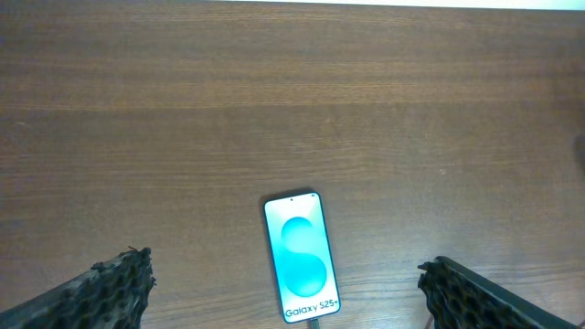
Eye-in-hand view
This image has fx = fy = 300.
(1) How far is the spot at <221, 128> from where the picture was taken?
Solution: 15.4 in
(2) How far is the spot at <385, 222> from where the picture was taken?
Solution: 16.1 in
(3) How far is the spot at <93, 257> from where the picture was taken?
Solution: 14.0 in
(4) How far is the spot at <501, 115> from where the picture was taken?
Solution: 17.7 in
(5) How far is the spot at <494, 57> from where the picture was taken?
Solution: 18.0 in
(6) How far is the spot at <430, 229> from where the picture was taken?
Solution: 16.4 in
